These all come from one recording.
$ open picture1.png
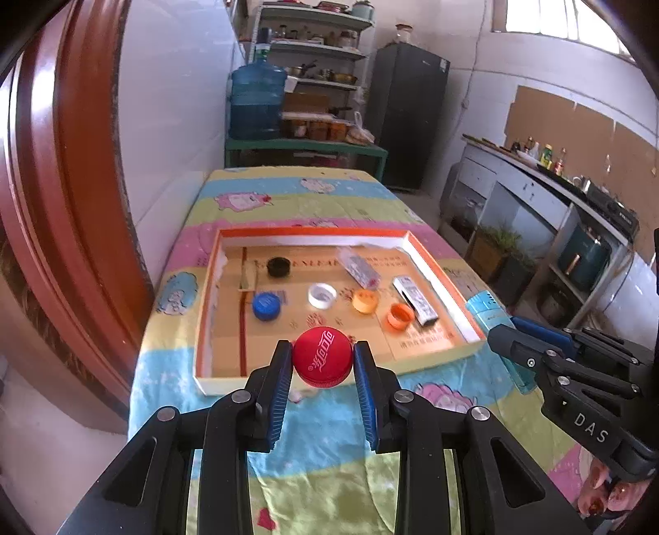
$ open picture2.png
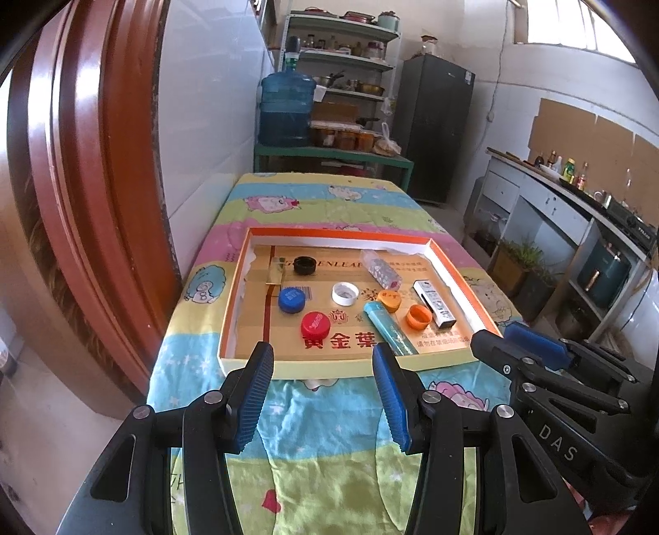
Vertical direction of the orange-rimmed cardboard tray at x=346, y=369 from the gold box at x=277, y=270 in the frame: down
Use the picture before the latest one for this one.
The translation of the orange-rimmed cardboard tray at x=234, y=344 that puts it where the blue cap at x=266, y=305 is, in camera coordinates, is 0.028m right, 0.037m up and 0.023m forward.
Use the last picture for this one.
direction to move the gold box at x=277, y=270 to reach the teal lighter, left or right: right
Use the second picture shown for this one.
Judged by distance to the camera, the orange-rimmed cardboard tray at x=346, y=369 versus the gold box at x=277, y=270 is closer.
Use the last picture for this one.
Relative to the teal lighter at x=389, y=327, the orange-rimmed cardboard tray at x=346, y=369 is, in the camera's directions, 0.051m left, 0.028m down and 0.051m back.
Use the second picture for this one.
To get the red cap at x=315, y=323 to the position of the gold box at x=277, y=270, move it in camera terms 0.052m left, 0.057m up and 0.067m forward.
